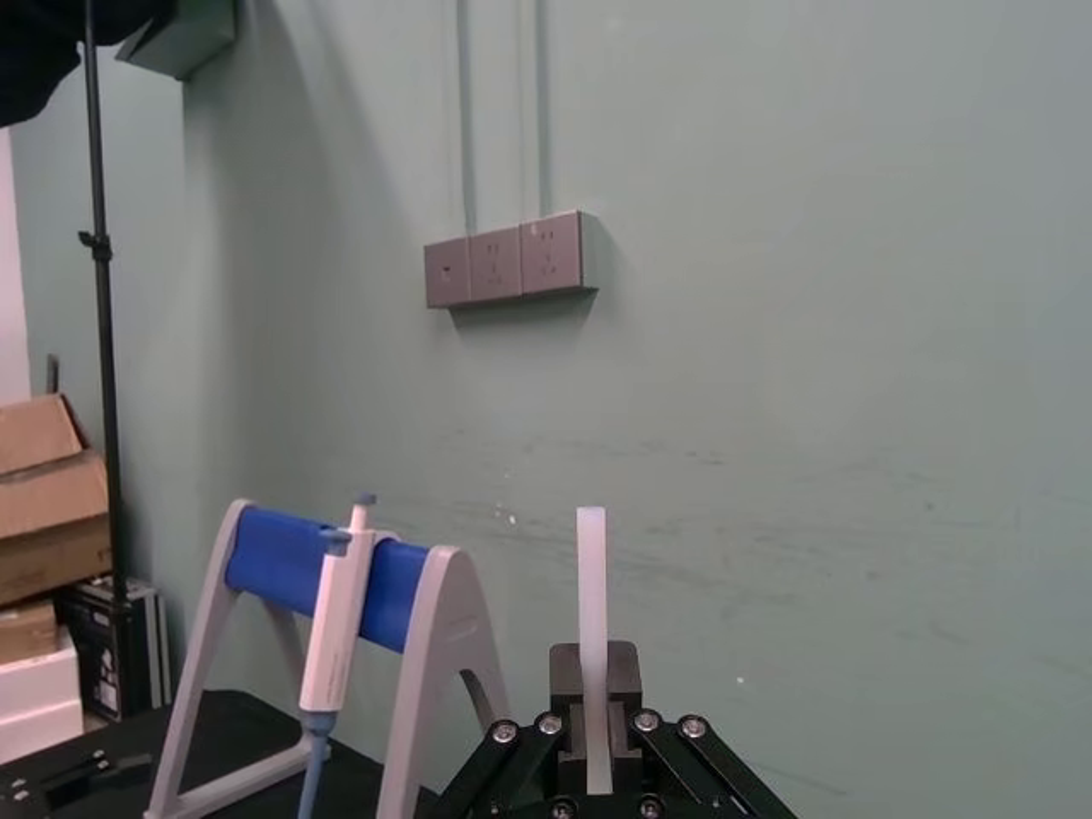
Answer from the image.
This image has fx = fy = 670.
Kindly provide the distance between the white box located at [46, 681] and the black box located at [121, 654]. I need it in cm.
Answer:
around 53.3 cm
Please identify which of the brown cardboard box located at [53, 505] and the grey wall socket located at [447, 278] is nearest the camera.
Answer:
the grey wall socket
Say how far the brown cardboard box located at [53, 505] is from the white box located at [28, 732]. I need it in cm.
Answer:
around 48.2 cm
